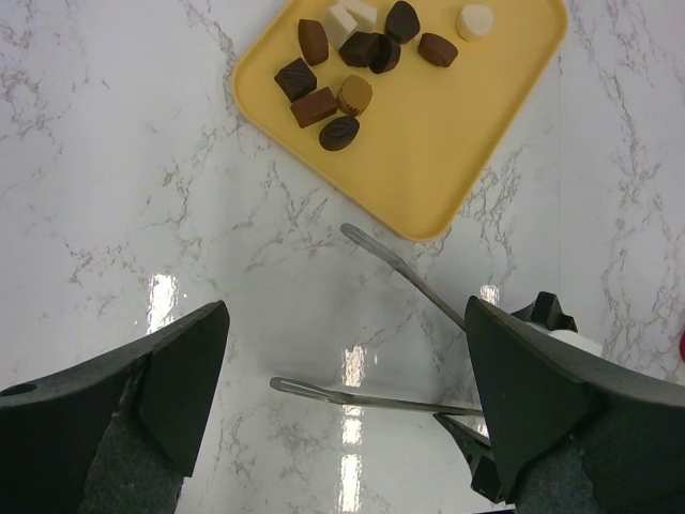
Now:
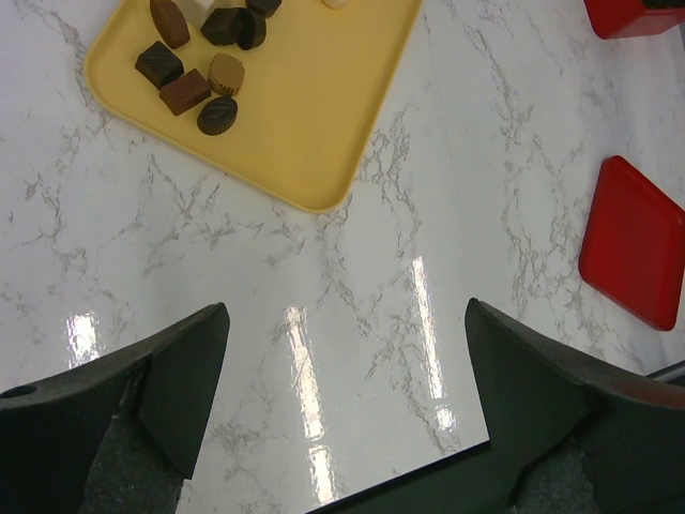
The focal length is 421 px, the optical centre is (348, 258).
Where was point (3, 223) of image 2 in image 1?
[141, 204]
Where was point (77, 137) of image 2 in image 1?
[214, 136]
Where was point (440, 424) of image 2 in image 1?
hidden
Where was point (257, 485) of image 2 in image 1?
[307, 490]
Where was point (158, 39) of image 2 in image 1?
[300, 55]
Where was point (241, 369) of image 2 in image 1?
[314, 377]
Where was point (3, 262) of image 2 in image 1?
[135, 238]
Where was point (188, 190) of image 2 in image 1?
[299, 199]
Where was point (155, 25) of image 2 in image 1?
[299, 42]
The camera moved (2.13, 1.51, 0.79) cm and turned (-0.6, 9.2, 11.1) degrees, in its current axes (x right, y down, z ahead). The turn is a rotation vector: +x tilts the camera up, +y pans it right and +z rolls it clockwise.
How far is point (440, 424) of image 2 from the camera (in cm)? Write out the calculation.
Match in image 1: hidden, so can't triangulate
Estimated depth: about 39.8 cm
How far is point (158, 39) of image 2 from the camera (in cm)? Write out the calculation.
Match in image 1: (300, 55)
Lens distortion: small
Corrected for the turn = (300, 55) rotated by (0.6, -9.2, -11.1) degrees = (189, 62)
Disparity in x = 189 - 158 = 31 px
Pixels from centre = 189 - 348 = -159 px
Depth = (focal length * move right - pixels from centre * move ahead) / disparity = (421 * 2.13 - (-159) * 0.79) / 31 = (896.73 - (-125.61)) / 31 = 1022.34 / 31 = 33.0 cm
